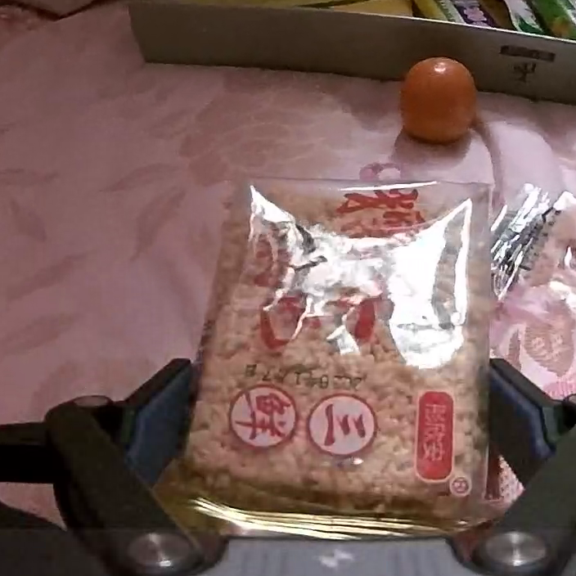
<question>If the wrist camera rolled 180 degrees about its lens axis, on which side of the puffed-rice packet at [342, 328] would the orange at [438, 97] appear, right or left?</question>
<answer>Left.</answer>
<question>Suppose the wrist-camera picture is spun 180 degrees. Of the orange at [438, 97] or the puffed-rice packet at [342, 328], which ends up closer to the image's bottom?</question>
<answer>The orange.</answer>
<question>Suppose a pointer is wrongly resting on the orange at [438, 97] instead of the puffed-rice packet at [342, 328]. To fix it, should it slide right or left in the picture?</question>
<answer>Left.</answer>
